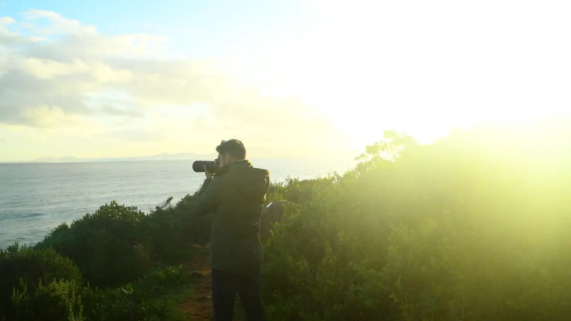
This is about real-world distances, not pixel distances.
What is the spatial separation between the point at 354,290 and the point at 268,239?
2.29 meters

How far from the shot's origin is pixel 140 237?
38.6ft

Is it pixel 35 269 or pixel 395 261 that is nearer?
pixel 395 261

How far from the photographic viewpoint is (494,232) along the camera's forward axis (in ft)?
12.5

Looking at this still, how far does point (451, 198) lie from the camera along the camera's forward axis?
4.46m

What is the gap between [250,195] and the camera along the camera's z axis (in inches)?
145

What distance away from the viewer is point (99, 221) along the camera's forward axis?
41.5 ft

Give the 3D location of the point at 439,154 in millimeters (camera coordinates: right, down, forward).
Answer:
(1913, -69, 5113)

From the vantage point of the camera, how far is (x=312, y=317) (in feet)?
15.5

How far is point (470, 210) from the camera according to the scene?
4.04 metres

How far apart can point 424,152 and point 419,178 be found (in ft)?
1.79

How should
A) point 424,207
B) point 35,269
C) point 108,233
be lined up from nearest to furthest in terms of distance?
point 424,207 → point 35,269 → point 108,233

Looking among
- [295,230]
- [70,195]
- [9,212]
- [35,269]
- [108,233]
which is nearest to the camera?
[295,230]

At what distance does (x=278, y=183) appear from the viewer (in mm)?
18125

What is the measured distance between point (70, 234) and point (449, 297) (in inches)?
453

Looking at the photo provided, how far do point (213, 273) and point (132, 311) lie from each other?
2.61 meters

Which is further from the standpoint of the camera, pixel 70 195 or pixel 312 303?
pixel 70 195

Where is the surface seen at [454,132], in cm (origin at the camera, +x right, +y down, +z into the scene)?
(221, -37, 540)

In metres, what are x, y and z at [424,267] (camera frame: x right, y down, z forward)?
(1.30, 1.00, 3.85)

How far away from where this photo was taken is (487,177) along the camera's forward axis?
4348 mm

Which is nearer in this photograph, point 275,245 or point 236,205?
point 236,205

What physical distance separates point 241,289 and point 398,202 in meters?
2.11

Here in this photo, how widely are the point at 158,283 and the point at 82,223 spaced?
6.44m
